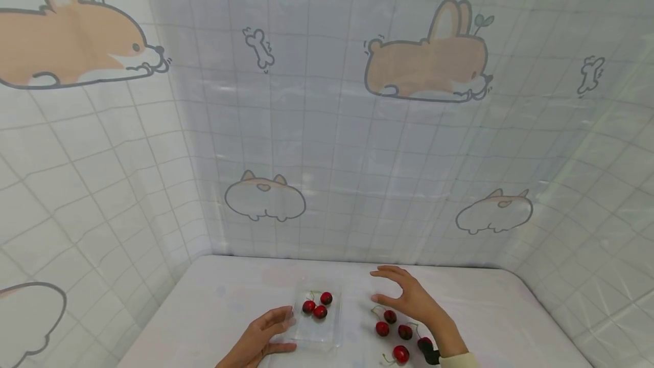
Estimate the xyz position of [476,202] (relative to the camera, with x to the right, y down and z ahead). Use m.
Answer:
(0.356, 0.051, 0.601)

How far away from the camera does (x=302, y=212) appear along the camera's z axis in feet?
2.094

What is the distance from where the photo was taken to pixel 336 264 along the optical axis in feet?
2.435

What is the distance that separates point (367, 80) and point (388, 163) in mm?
198

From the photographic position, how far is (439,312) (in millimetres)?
463

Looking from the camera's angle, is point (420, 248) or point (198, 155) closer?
point (198, 155)

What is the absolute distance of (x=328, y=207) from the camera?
0.627 meters

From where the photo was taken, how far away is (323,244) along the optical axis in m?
0.708

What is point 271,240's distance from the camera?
706 millimetres

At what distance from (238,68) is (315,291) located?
23.80 inches

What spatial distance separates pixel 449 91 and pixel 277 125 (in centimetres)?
34.6

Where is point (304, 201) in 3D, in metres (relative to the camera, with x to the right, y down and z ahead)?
(-0.081, 0.050, 0.619)

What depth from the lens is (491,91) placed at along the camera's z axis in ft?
1.484

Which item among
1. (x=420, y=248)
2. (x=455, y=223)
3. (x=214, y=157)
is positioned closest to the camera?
(x=214, y=157)

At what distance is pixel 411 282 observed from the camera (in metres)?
0.509

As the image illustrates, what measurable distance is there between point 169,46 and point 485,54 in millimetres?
572

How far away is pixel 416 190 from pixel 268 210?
38.7cm

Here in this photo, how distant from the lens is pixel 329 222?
658 mm

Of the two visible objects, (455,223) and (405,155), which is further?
(455,223)

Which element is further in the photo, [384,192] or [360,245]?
[360,245]

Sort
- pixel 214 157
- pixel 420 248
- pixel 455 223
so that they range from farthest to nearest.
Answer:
1. pixel 420 248
2. pixel 455 223
3. pixel 214 157

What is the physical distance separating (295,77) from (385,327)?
2.072 feet

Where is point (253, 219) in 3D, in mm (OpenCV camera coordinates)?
(-227, 108, 655)
